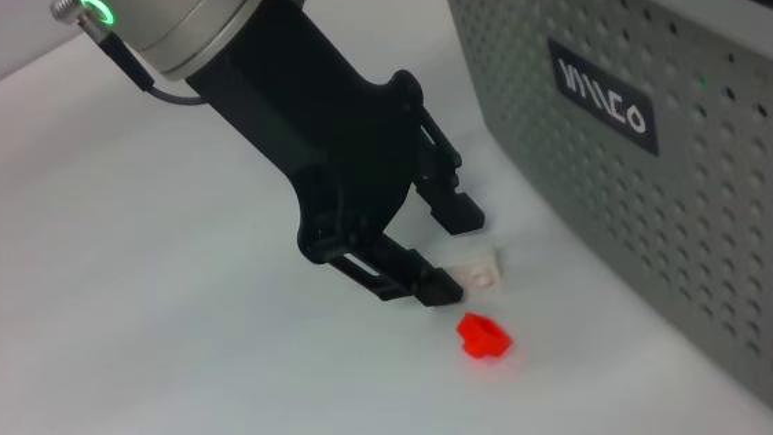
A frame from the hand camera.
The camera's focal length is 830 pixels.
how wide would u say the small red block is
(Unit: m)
0.021 m
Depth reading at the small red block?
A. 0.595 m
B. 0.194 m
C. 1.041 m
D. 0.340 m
D.
